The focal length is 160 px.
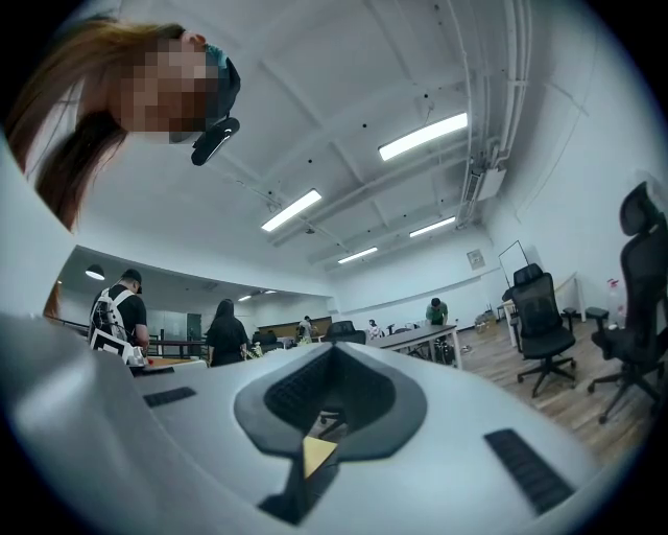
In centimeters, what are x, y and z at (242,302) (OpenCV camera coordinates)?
(-421.8, 169.4, 661.1)

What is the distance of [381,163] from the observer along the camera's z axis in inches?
99.20

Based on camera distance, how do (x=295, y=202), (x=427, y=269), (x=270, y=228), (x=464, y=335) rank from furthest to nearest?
1. (x=427, y=269)
2. (x=464, y=335)
3. (x=270, y=228)
4. (x=295, y=202)

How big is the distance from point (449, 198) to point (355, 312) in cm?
454.7

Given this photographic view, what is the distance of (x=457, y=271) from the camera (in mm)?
3946

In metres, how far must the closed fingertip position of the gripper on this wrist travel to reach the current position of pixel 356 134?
2.84

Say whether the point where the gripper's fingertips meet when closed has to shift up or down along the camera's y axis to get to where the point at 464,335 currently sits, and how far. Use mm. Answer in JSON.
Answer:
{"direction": "down", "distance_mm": 1731}

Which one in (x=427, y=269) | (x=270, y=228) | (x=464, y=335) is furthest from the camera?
(x=427, y=269)

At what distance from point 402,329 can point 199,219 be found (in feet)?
17.28

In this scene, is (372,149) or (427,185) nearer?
(372,149)

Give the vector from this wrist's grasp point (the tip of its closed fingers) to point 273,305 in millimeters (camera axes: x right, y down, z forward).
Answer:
(-2704, 1745, 6661)

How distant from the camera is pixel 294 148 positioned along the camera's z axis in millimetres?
2119

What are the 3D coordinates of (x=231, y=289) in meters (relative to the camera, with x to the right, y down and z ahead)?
(-4.413, 1.035, 6.047)

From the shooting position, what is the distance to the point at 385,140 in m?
2.12

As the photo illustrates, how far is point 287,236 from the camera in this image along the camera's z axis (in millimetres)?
3935

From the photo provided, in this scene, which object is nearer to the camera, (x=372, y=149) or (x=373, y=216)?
(x=372, y=149)

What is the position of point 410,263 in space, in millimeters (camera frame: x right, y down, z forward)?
(2431, -64, 4713)

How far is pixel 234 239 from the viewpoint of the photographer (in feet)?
10.61

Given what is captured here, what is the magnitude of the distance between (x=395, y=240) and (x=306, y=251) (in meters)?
2.85

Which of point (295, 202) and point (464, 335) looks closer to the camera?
point (295, 202)

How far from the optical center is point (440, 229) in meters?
4.12

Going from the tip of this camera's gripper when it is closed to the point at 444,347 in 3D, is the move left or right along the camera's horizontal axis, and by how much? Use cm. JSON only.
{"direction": "right", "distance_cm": 167.8}

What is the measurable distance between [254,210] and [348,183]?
6.767 ft

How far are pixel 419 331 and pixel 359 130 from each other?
3.14 meters

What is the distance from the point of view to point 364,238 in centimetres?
443.4

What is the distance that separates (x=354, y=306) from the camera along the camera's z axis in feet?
17.86

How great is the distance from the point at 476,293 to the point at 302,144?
5473 mm
